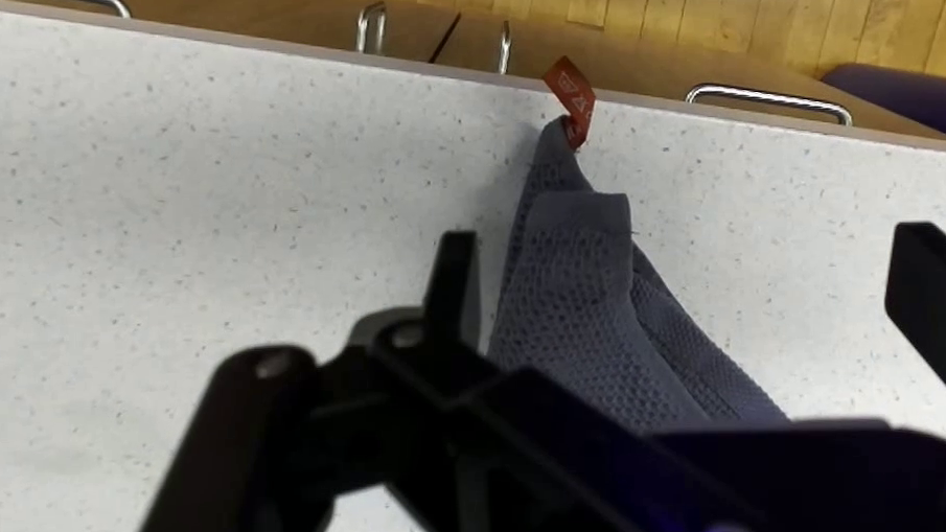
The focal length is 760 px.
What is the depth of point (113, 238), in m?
0.35
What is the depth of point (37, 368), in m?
0.36
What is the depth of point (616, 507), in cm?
7.4
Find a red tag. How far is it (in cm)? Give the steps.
Position in the image: (563, 78)
Edges: (558, 60), (587, 132)
Size in the image = √((587 - 558)² + (132 - 60)²) = 78 px
Real size ≈ 3.0 cm
Depth = focal length · real size / size in the image = 760 · 3.0 / 78 = 29.2 cm
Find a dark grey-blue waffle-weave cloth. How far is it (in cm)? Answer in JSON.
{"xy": [597, 324], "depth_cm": 31.0}
